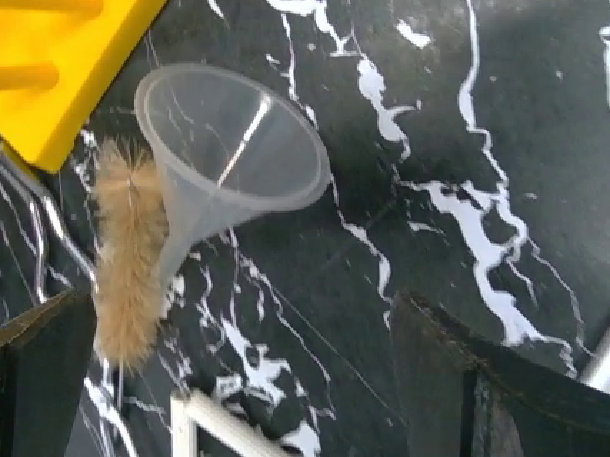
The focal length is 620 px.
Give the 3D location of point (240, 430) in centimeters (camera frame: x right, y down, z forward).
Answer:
(-2.6, 8.1, 24.7)

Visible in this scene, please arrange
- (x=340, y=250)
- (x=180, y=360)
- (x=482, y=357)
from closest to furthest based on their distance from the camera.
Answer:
(x=482, y=357) < (x=340, y=250) < (x=180, y=360)

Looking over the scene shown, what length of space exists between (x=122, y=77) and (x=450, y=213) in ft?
0.428

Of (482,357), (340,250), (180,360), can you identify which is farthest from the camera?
(180,360)

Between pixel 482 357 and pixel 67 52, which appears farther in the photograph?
pixel 67 52

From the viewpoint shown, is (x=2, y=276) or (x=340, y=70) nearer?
(x=340, y=70)

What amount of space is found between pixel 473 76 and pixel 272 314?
112 mm

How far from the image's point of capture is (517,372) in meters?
0.094

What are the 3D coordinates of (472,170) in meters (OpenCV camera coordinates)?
(0.054, -0.019, 0.204)

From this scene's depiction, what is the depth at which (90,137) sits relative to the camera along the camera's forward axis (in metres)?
0.241

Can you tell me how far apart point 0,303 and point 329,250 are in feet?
0.527

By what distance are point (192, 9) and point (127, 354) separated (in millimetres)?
134

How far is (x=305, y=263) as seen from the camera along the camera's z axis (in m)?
0.230

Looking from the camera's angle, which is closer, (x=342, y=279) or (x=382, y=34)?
(x=382, y=34)

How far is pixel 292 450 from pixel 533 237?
0.128 m

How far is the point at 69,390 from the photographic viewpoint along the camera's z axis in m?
0.127

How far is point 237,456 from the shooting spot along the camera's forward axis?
10.36 inches

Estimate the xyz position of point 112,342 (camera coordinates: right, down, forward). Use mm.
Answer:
(-77, 45, 242)

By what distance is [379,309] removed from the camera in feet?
0.743

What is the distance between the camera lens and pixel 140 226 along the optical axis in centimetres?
21.9

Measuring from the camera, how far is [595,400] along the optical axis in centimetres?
8.2

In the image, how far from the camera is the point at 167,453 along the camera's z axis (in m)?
0.273

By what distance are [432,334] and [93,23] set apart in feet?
0.543
